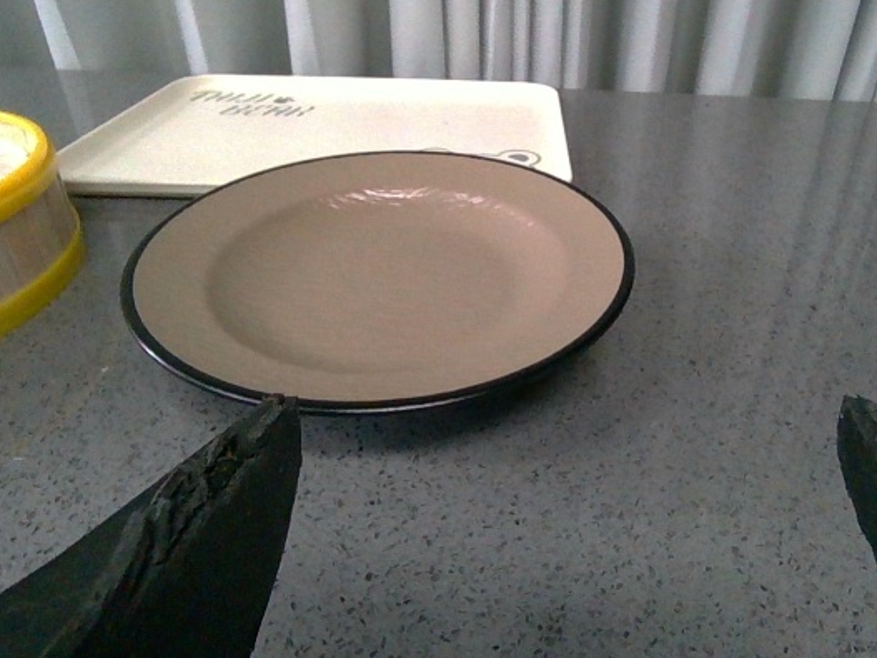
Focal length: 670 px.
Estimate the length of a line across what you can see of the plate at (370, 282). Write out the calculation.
Real span ≈ 21.4 cm
Edges: (121, 292), (632, 271)
Span in pixels = √((632 − 121)² + (292 − 271)²) = 511 px
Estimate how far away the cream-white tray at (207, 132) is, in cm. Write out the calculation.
Real span ≈ 40.5 cm
Edges: (78, 141), (561, 119)
Span in pixels = √((561 − 78)² + (141 − 119)²) = 484 px
Depth = focal length × real span ÷ span in pixels = 670 × 40.5 ÷ 484 = 56.1 cm
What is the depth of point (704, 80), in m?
0.73
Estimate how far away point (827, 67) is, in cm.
70.1
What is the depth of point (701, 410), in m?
0.29
